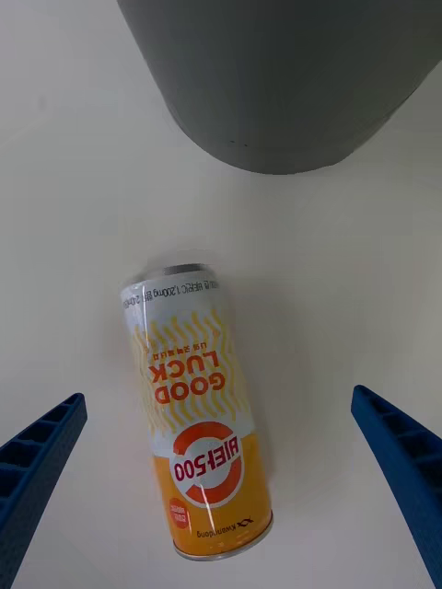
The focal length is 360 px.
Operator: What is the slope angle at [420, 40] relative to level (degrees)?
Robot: 85 deg
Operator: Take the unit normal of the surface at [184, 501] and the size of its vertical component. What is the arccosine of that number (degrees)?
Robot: 28 deg
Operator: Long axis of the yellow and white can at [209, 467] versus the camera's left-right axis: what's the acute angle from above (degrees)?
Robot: 78 deg
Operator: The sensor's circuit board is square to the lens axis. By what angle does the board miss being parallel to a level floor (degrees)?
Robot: 7 deg
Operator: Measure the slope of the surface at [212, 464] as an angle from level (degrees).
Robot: 16 deg
